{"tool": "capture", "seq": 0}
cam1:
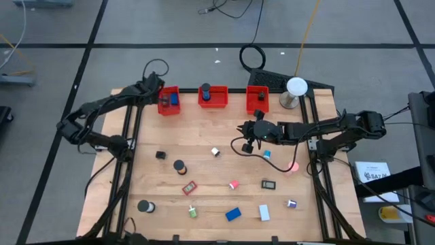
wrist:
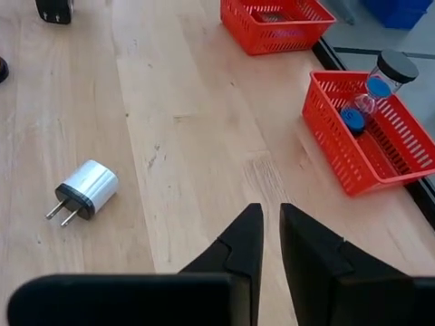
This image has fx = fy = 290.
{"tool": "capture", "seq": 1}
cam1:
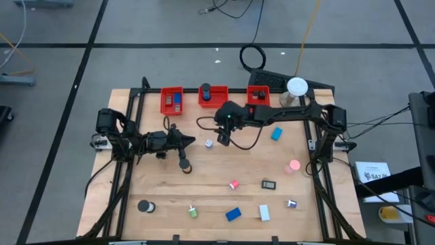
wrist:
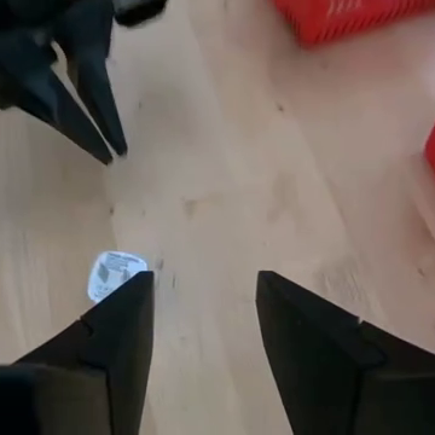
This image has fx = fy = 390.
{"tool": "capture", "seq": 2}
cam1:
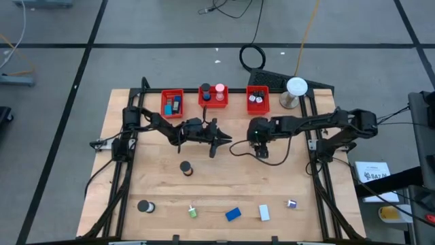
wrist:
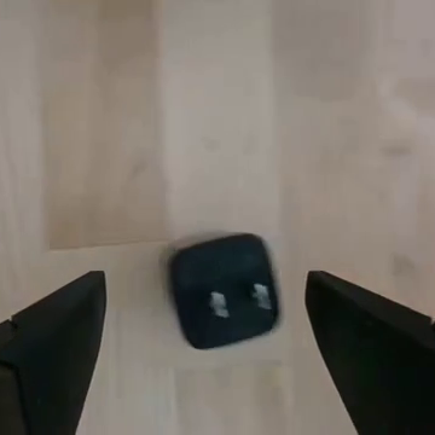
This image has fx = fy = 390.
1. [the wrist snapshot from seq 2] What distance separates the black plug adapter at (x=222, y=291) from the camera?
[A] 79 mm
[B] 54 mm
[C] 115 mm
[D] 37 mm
C
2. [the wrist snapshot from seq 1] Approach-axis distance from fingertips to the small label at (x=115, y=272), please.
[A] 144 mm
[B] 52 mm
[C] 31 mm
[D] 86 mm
D
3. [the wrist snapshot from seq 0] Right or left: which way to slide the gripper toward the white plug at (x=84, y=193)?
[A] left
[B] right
A
